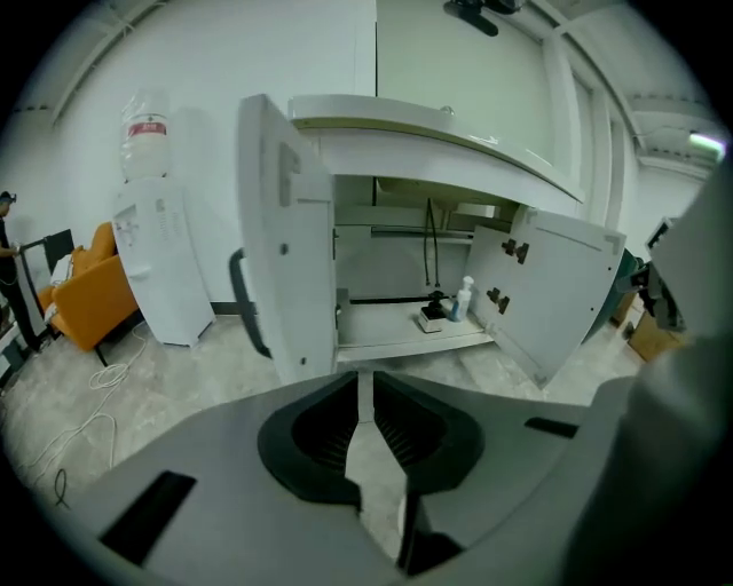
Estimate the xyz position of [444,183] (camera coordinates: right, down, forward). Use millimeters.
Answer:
(165, -226, 311)

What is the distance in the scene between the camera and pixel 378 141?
10.17 inches

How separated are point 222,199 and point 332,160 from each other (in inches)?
29.60

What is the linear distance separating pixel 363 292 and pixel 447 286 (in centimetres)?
51.2

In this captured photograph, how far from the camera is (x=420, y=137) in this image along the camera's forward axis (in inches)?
10.27

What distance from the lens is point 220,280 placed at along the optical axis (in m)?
0.825

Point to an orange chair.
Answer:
(87,298)

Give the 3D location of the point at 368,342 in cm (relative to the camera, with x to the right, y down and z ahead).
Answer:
(0.5, 16.0, 51.7)

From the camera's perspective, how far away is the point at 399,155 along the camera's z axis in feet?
0.899

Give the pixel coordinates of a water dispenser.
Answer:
[155, 253]

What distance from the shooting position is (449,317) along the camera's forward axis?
0.626 meters

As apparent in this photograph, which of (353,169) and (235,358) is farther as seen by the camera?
(235,358)

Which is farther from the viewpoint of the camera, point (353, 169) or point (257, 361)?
point (257, 361)

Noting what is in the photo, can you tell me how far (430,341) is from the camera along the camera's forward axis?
534mm

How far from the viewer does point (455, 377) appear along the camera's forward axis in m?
0.619

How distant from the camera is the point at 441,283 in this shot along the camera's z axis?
985mm

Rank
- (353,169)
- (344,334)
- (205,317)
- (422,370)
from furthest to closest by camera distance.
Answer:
(205,317) → (422,370) → (344,334) → (353,169)

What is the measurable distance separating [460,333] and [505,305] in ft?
0.593

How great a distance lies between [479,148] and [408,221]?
1.647 feet
